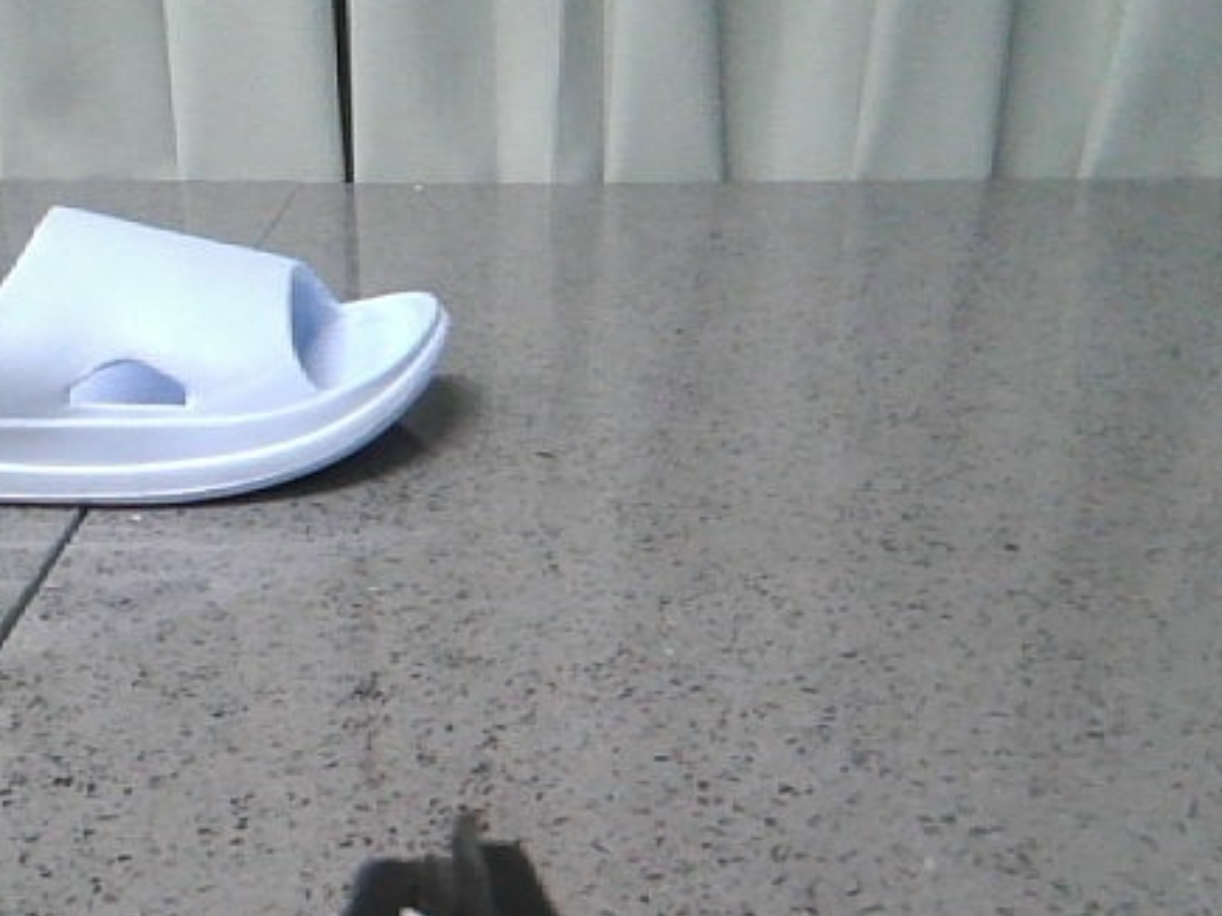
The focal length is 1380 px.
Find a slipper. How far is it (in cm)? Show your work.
Location: (144, 363)
Endpoints: (21, 498), (26, 245)
Size in pixels = √((26 - 21)² + (498 - 245)²) = 253 px
Actual size ≈ 7.0 cm
Distance = focal length × actual size / size in pixels = 1380 × 7.0 / 253 = 38.2 cm
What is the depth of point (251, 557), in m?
0.345
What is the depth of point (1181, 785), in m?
0.259
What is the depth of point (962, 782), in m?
0.261
